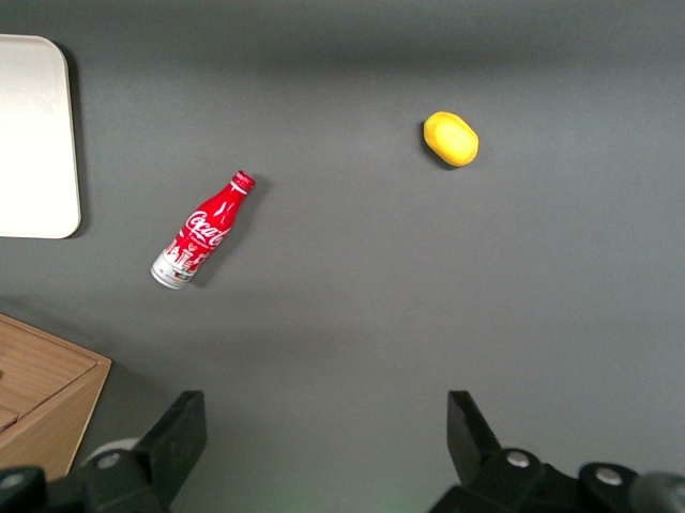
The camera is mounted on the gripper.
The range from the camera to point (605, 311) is 0.638 m.
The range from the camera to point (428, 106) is 0.571 m.
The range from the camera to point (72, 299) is 0.620 m.
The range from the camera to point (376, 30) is 0.550 m.
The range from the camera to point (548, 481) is 0.093 m.
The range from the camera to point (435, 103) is 0.571 m.
